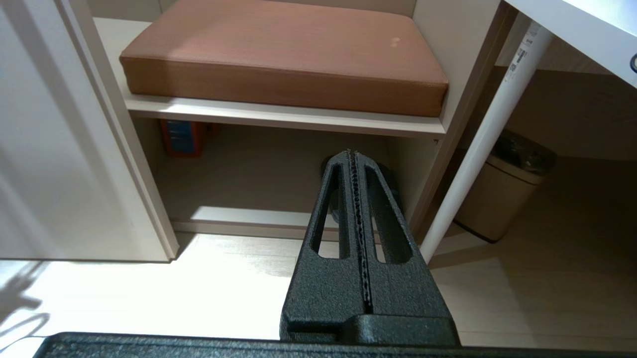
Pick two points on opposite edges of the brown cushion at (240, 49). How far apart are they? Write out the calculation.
Physical size: about 65.6 cm
Endpoints: (132, 41), (438, 65)
Size in the image = sqrt((438 - 132)^2 + (65 - 41)^2) = 307 px
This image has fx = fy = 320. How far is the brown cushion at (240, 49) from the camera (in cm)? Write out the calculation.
Depth = focal length * physical size / size in the image = 320 * 65.6 / 307 = 68.4 cm
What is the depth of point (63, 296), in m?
0.79
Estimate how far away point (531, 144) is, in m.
0.84
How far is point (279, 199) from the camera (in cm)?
99.4
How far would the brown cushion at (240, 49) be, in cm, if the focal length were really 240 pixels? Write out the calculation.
Depth = focal length * physical size / size in the image = 240 * 65.6 / 307 = 51.3 cm
